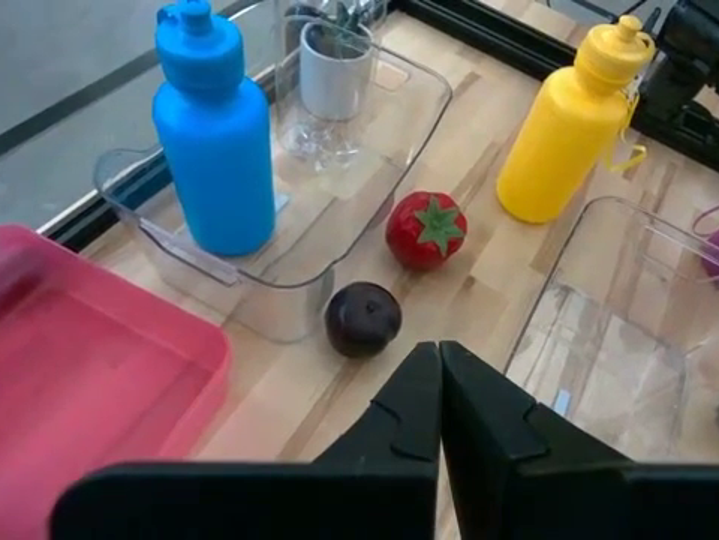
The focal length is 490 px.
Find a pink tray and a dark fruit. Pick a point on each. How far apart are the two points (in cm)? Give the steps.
Pink tray: pixel (69, 372), depth ≈ 33.8 cm
Dark fruit: pixel (363, 314), depth ≈ 34.8 cm
Difference across the image ≈ 21.0 cm
Depth difference = 34.8 - 33.8 = 1.0 cm
Distance = sqrt(difference across the image^2 + depth difference^2) = sqrt(21.0^2 + 1.0^2) = 21.0 cm
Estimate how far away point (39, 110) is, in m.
1.569
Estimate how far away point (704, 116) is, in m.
0.603
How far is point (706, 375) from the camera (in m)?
0.427
